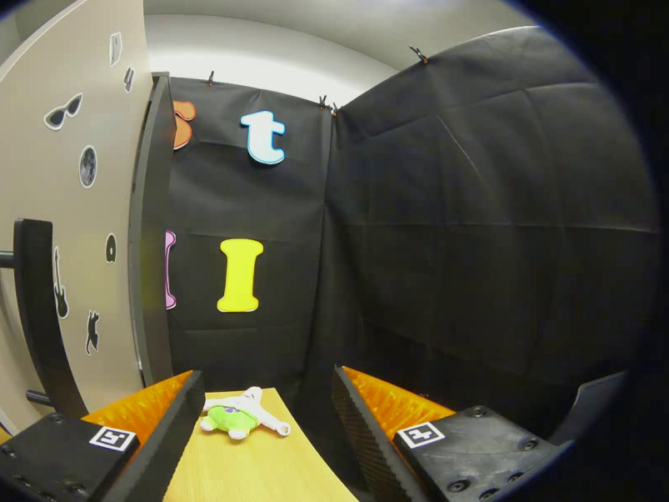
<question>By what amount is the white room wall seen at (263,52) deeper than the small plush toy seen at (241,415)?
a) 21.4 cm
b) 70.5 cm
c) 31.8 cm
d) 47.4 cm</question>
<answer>d</answer>
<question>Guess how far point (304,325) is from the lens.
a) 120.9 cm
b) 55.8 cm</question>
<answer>a</answer>
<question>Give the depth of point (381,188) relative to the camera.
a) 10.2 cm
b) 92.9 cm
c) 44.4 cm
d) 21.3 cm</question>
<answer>b</answer>
